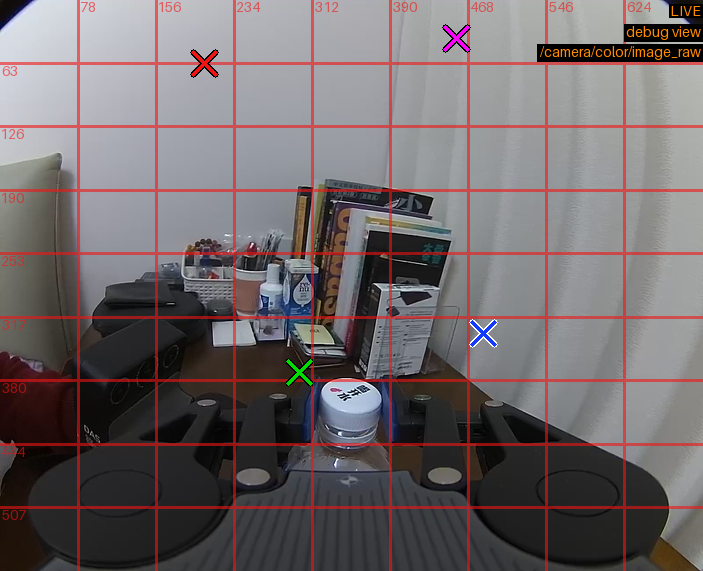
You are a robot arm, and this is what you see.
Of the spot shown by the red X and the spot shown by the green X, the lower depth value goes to the spot shown by the green X.
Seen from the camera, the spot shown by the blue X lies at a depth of 523 millimetres.
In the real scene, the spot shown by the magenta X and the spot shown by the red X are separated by 594 millimetres, point to point.
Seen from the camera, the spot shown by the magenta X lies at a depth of 507 millimetres.
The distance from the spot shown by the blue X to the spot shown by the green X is 310 millimetres.
